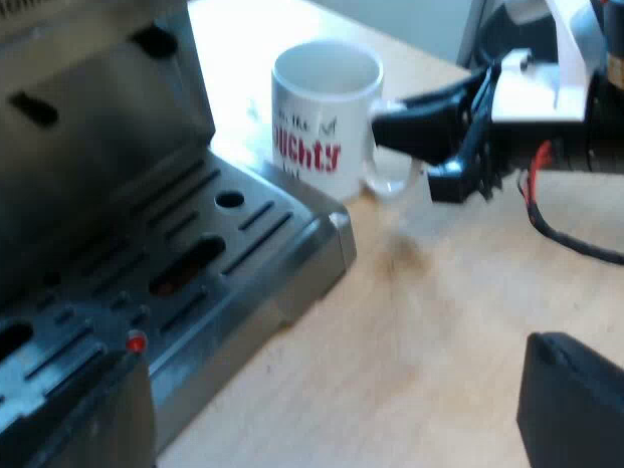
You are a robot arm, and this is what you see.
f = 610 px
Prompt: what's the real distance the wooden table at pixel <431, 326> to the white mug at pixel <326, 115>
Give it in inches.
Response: Close to 6.4 in.

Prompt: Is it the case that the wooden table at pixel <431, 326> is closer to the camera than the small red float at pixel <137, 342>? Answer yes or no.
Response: No.

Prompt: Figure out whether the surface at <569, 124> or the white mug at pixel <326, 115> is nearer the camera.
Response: The surface at <569, 124> sits closer.

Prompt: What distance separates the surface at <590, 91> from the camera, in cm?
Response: 32.5 cm or so.

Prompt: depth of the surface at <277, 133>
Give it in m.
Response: Around 0.465 m.

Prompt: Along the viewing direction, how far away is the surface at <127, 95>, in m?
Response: The surface at <127, 95> sits about 0.359 m away.

